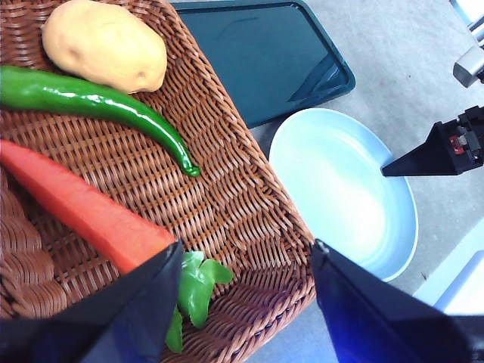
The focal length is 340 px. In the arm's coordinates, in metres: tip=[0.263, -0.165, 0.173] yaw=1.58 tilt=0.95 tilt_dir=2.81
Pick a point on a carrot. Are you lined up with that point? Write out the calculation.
Carrot: at (75, 204)
Spot straight below the gripper: (156, 321)
Error right in the image ≈ -0.068 m
Error up in the image ≈ 0.063 m
Image right, in the arm's axes = (cos(yaw), sin(yaw)) = (cos(1.58), sin(1.58)) = (-0.009, 1.000)
Image up, in the arm's axes = (-sin(yaw), cos(yaw)) = (-1.000, -0.009)
Move = error right × image right + error up × image up = -0.068 × (-0.009, 1.000) + 0.063 × (-1.000, -0.009) = (-0.062, -0.069) m
Goal = tip + move = (0.263, -0.165) + (-0.062, -0.069) = (0.201, -0.234) m
Distance to move = √((-0.062)² + (-0.069)²) = 0.093 m
Lined up (within 0.02 m)? 0.093 ≥ 0.02, so no
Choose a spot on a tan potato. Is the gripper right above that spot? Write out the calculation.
Tan potato: at (105, 45)
Spot straight below the gripper: (156, 321)
Error right in the image ≈ -0.074 m
Error up in the image ≈ 0.172 m
Image right, in the arm's axes = (cos(yaw), sin(yaw)) = (cos(1.58), sin(1.58)) = (-0.009, 1.000)
Image up, in the arm's axes = (-sin(yaw), cos(yaw)) = (-1.000, -0.009)
Move = error right × image right + error up × image up = -0.074 × (-0.009, 1.000) + 0.172 × (-1.000, -0.009) = (-0.171, -0.076) m
Goal = tip + move = (0.263, -0.165) + (-0.171, -0.076) = (0.092, -0.241) m
Distance to move = √((-0.171)² + (-0.076)²) = 0.187 m
Lined up (within 0.02 m)? 0.187 ≥ 0.02, so no
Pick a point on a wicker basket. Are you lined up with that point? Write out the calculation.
Wicker basket: at (249, 218)
Spot straight below the gripper: (156, 321)
Error right in the image ≈ 0.061 m
Error up in the image ≈ 0.079 m
Image right, in the arm's axes = (cos(yaw), sin(yaw)) = (cos(1.58), sin(1.58)) = (-0.009, 1.000)
Image up, in the arm's axes = (-sin(yaw), cos(yaw)) = (-1.000, -0.009)
Move = error right × image right + error up × image up = 0.061 × (-0.009, 1.000) + 0.079 × (-1.000, -0.009) = (-0.080, 0.060) m
Goal = tip + move = (0.263, -0.165) + (-0.080, 0.060) = (0.183, -0.105) m
Distance to move = √((-0.080)² + 0.060²) = 0.100 m
Lined up (within 0.02 m)? 0.100 ≥ 0.02, so no
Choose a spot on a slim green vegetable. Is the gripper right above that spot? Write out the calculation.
Slim green vegetable: at (99, 107)
Spot straight below the gripper: (156, 321)
Error right in the image ≈ -0.070 m
Error up in the image ≈ 0.145 m
Image right, in the arm's axes = (cos(yaw), sin(yaw)) = (cos(1.58), sin(1.58)) = (-0.009, 1.000)
Image up, in the arm's axes = (-sin(yaw), cos(yaw)) = (-1.000, -0.009)
Move = error right × image right + error up × image up = -0.070 × (-0.009, 1.000) + 0.145 × (-1.000, -0.009) = (-0.144, -0.071) m
Goal = tip + move = (0.263, -0.165) + (-0.144, -0.071) = (0.119, -0.236) m
Distance to move = √((-0.144)² + (-0.071)²) = 0.161 m
Lined up (within 0.02 m)? 0.161 ≥ 0.02, so no
